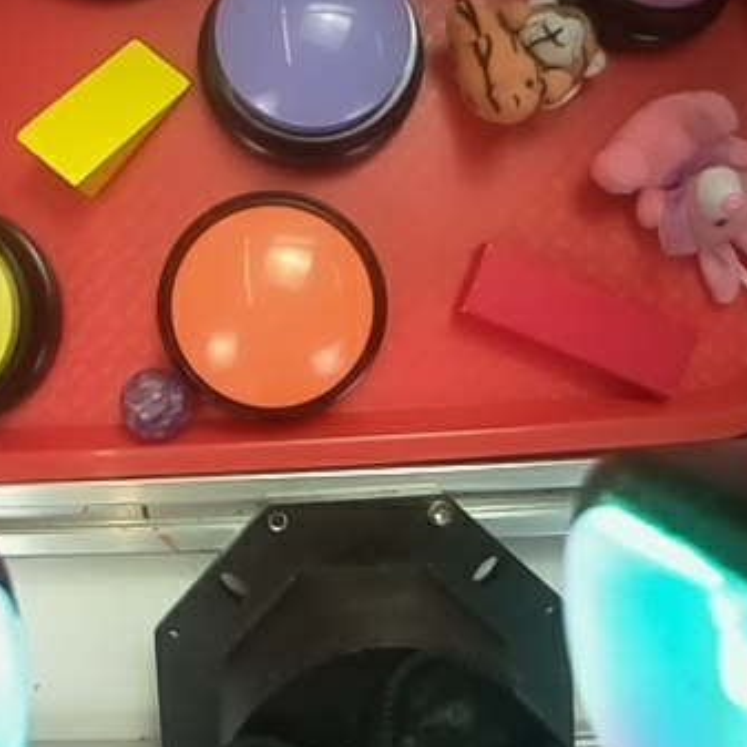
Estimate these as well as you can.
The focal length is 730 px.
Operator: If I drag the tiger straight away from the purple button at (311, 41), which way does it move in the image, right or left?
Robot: right
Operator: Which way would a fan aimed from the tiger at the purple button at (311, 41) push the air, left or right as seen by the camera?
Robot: left
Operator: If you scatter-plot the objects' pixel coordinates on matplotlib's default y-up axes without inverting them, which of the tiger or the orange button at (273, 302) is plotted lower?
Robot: the tiger
